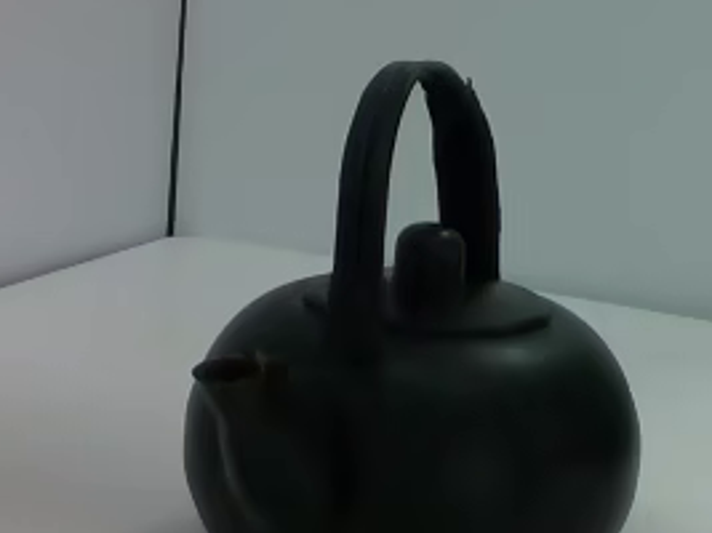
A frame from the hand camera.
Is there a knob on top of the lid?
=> Yes, there is a knob on top of the lid.
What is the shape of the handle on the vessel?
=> The handle is a tall, narrow arch.
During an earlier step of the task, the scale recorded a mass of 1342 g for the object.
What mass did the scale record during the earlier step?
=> 1342 g
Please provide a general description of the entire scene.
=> A dark teapot with an overhead handle stands on a pale, plain surface. Behind it are light-toned, smooth walls, with a thin dark vertical line visible towards the upper left. The bottom of the teapot extends beyond the lower edge of the view.
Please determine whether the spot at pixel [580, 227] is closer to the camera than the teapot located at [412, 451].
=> no
